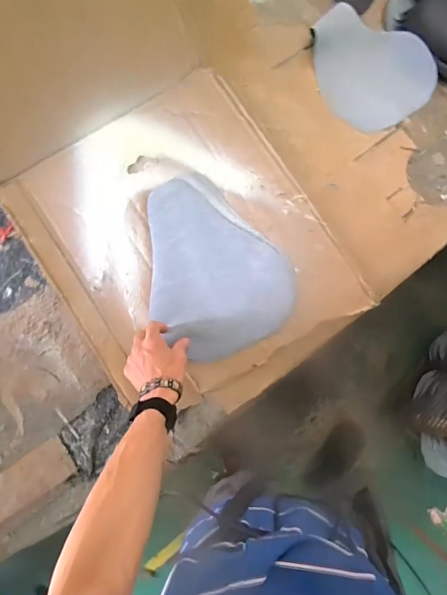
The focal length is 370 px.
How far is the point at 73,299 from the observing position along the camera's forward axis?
682mm

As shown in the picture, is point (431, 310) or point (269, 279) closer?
point (269, 279)

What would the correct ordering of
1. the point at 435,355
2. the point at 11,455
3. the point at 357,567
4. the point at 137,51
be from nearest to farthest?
the point at 357,567 → the point at 11,455 → the point at 137,51 → the point at 435,355

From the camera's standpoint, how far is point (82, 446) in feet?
2.16

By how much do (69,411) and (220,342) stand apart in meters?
0.29

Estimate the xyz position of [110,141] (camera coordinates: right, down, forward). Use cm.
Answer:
(-20.8, -29.1, 74.1)

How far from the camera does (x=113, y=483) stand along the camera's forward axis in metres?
0.40

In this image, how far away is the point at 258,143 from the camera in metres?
0.73

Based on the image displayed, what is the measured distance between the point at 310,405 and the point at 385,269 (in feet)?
3.06

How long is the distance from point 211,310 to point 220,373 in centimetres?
11.7

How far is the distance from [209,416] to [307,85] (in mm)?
683

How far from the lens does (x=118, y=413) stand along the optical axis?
66.4 cm

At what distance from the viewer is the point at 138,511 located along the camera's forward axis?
38.0cm

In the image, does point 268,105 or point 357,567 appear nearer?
point 357,567

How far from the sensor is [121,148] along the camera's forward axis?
2.407 ft

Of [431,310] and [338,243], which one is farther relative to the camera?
[431,310]

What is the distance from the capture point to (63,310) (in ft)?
2.27

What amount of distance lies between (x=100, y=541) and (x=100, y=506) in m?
0.04

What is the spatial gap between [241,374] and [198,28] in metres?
0.65

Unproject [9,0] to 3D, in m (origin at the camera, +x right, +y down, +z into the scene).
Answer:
(-0.348, -0.487, 0.681)

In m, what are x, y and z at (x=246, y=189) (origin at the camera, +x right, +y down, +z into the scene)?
(0.045, -0.199, 0.710)

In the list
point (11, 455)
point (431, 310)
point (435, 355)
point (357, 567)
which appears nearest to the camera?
point (357, 567)

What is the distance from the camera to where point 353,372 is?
1426mm
